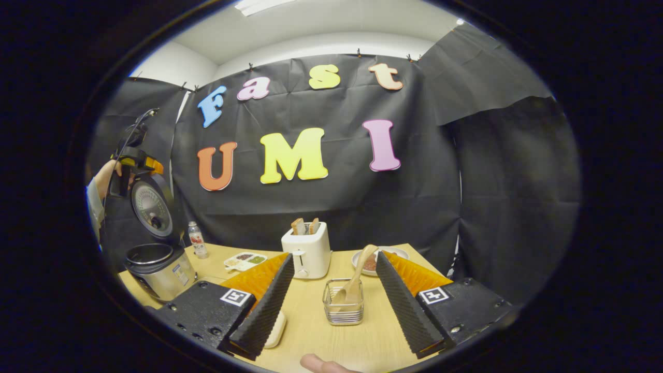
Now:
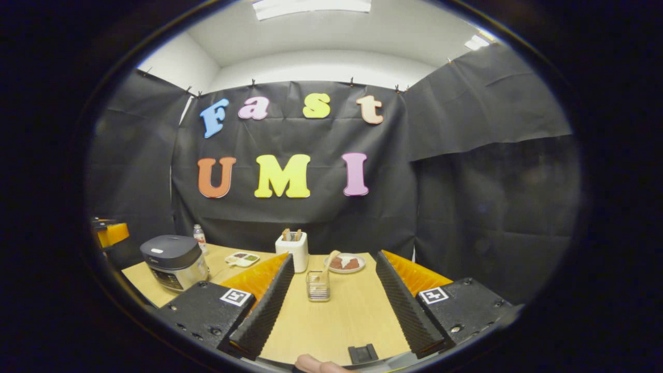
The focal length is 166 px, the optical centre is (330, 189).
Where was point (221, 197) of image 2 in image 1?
[223, 189]
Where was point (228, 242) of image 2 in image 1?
[235, 242]
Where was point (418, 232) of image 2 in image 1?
[463, 212]
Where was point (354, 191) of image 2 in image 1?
[383, 166]
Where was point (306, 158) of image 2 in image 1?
[319, 132]
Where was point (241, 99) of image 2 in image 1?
[239, 83]
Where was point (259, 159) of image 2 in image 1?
[263, 140]
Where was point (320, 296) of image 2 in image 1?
[347, 320]
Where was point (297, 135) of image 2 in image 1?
[306, 109]
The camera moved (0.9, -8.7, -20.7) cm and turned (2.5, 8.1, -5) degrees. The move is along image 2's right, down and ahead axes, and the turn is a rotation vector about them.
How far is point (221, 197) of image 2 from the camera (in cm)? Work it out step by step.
In image 1: (223, 189)
Lens distortion: too large to triangulate
Estimated depth ≈ 89.6 cm
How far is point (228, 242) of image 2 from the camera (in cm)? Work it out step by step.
In image 1: (235, 242)
Lens distortion: too large to triangulate
Estimated depth ≈ 89.3 cm
